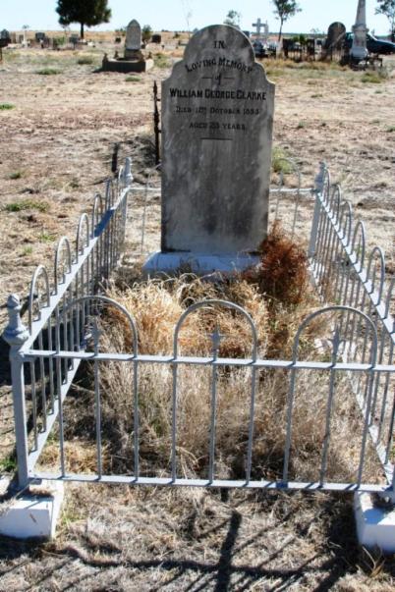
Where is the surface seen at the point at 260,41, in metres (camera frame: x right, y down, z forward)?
(3.59, -14.42, 40.50)

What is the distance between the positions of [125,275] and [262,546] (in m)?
3.17

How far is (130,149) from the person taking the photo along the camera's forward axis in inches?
451

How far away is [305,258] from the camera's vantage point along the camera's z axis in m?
5.26

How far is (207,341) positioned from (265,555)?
5.39 feet

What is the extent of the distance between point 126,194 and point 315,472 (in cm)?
359

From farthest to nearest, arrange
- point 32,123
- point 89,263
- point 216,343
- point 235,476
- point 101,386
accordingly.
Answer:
point 32,123, point 89,263, point 101,386, point 235,476, point 216,343

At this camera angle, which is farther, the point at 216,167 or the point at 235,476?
the point at 216,167

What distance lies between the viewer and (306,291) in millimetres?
5242

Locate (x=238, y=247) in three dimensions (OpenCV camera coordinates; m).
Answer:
(0.35, -0.41, 6.07)

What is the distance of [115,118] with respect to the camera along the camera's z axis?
49.6ft

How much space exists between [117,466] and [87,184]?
21.6 feet

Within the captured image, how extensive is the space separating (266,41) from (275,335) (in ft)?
133

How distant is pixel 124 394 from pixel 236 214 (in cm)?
241

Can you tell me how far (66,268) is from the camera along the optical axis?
13.4 feet

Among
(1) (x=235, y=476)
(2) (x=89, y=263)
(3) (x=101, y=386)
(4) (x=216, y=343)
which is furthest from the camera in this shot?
(2) (x=89, y=263)

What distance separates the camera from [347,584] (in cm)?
293

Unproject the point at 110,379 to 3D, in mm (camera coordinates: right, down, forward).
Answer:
(-499, 480, 4105)

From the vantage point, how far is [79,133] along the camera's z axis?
13.3 m

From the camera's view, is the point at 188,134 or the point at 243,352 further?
the point at 188,134

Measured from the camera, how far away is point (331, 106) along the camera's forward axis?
60.4 feet

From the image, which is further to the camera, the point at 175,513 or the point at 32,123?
the point at 32,123

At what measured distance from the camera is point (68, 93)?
1997 centimetres
